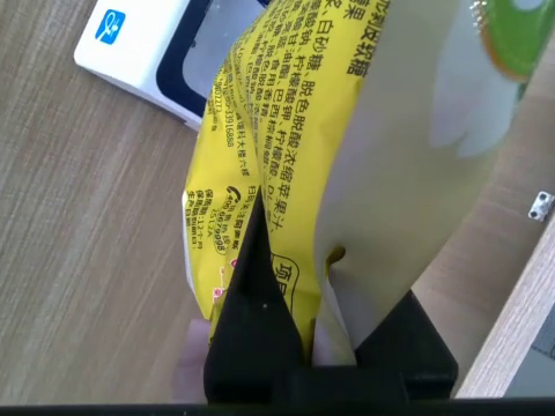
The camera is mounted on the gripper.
[request] How far away from the viewer does pixel 148,81 sit?
[reply] 187mm.
[request] Need depth of pixel 367,388 from the camera.
[reply] 60mm.
[request] Pixel 79,280 is how far from the camera?
[reply] 272mm.
[request] If you measured from the camera, would pixel 133,57 or pixel 28,155 be closer?
[reply] Pixel 133,57.
